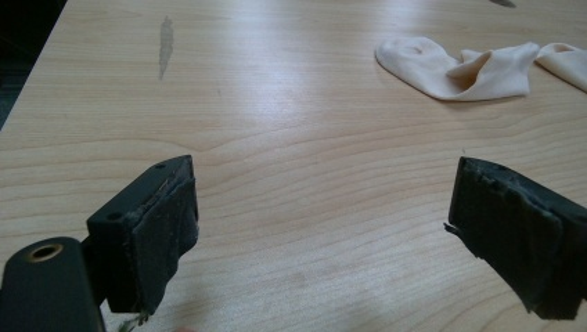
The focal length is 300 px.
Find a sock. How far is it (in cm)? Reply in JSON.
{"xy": [483, 78], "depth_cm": 21.3}
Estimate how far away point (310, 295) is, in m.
0.115
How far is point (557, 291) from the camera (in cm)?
6.2
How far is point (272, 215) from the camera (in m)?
0.136
